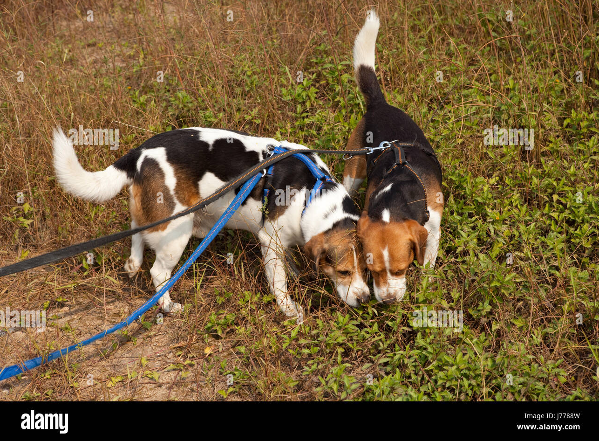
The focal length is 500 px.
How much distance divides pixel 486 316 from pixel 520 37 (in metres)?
3.66

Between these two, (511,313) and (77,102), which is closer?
(511,313)

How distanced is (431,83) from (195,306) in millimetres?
3478

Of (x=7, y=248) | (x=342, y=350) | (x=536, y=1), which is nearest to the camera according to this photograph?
(x=342, y=350)

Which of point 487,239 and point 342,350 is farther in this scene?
point 487,239

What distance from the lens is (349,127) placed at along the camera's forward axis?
17.2 ft

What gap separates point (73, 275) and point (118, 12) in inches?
178

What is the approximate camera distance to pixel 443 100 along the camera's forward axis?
17.0 ft

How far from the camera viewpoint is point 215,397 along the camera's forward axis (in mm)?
3412

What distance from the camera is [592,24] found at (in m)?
5.46

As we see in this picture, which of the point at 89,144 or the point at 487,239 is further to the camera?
the point at 89,144

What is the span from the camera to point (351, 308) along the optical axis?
3.74 meters

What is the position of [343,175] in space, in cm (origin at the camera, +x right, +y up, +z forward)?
(43, 44, 486)

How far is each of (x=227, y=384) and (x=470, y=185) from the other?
268 cm

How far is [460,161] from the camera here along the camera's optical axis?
188 inches

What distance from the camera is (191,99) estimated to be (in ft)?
18.3

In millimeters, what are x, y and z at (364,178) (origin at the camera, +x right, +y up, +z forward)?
(636, 408, 4870)

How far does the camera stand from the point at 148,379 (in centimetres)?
358

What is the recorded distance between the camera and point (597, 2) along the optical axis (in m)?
5.50

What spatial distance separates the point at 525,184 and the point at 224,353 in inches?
121

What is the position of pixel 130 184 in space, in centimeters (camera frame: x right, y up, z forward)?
(-132, 28, 389)

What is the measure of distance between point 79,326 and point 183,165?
1.61 m

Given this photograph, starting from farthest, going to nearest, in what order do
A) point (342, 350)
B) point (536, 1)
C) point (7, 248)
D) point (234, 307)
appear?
point (536, 1) → point (7, 248) → point (234, 307) → point (342, 350)
